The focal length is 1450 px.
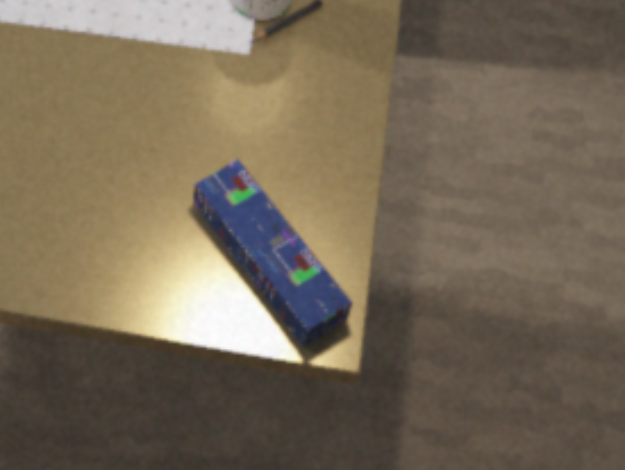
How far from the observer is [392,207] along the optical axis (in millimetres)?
2403

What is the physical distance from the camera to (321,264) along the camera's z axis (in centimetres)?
132.1

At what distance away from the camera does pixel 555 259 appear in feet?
7.85

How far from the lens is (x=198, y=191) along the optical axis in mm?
1345
